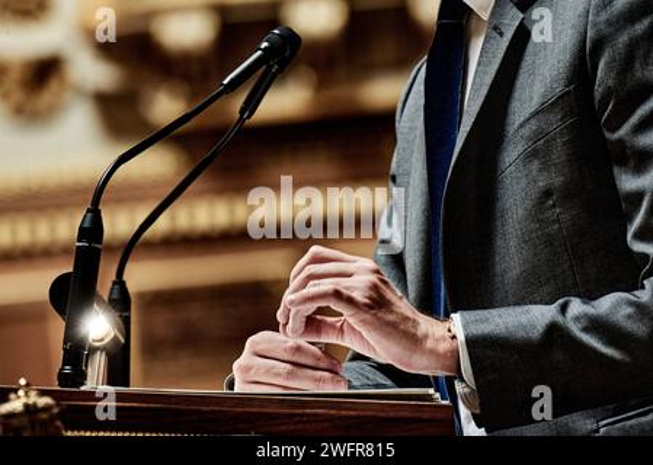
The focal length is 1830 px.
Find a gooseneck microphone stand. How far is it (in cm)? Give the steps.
Position in the image: (90, 225)
Edges: (58, 382), (277, 28)
Size in pixels = √((277 - 58)² + (382 - 28)²) = 416 px
Real size ≈ 32.4 cm
Distance from the camera = focal length × real size / size in pixels = 1830 × 32.4 / 416 = 142.5 cm
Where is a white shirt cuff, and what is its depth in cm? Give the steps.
Position in the image: (466, 371)
Edges: (455, 314), (471, 411)
Size in pixels = √((471 - 455)² + (411 - 314)²) = 98 px
Real size ≈ 7.8 cm
Distance from the camera = focal length × real size / size in pixels = 1830 × 7.8 / 98 = 145.7 cm
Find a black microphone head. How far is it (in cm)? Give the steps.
Position in the image: (281, 45)
Edges: (272, 61), (291, 29)
Size in pixels = √((291 - 272)² + (61 - 29)²) = 37 px
Real size ≈ 3.1 cm
Distance from the camera = focal length × real size / size in pixels = 1830 × 3.1 / 37 = 153.3 cm
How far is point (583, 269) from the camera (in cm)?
148.3
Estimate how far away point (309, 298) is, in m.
1.38
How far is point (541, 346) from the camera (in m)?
1.41
